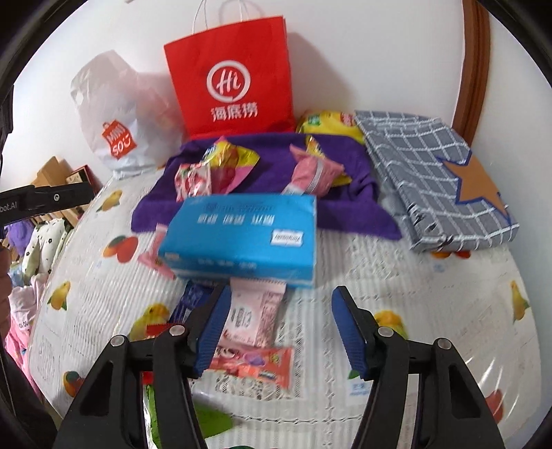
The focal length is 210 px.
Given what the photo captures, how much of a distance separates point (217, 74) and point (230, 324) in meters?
0.393

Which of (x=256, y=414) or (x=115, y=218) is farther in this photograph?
(x=115, y=218)

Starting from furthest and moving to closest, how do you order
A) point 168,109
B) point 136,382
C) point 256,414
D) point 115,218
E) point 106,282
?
point 168,109 > point 115,218 > point 106,282 > point 256,414 > point 136,382

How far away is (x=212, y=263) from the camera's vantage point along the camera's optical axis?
0.613 ft

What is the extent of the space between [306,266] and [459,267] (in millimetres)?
212

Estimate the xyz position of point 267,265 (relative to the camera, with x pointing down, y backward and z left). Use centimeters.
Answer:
(2.6, -17.7, 1.1)

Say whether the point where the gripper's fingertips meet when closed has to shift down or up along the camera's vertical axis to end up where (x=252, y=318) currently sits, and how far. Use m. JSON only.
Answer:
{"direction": "down", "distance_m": 0.037}

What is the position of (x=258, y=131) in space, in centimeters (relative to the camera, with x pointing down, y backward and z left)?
(-20.3, -38.2, 4.3)

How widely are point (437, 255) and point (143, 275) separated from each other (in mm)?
382

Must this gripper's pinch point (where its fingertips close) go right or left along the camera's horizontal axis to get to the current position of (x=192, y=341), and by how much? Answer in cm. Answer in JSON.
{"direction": "left", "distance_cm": 3.3}

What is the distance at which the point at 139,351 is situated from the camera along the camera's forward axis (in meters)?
0.058

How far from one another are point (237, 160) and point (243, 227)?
6.53 inches

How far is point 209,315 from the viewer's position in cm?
8.2

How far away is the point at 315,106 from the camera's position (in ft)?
1.412

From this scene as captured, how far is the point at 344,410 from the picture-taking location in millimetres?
126

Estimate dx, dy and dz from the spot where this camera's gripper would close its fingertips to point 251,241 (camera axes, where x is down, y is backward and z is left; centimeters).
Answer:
(-3.0, -5.4, 2.6)

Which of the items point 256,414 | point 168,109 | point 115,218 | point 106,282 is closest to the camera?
point 256,414

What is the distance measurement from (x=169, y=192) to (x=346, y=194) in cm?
27.6

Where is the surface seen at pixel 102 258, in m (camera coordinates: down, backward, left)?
(0.038, -0.257, 0.291)

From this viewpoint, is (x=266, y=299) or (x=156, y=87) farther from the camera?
(x=156, y=87)

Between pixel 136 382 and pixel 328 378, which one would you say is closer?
pixel 136 382

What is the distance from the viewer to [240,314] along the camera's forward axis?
177 millimetres

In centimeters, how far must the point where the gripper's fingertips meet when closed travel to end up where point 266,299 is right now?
6.5

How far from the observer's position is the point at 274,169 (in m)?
0.349

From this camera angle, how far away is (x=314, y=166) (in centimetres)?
24.3

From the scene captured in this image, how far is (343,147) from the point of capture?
35.0 centimetres

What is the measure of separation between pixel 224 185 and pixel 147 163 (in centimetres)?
26.0
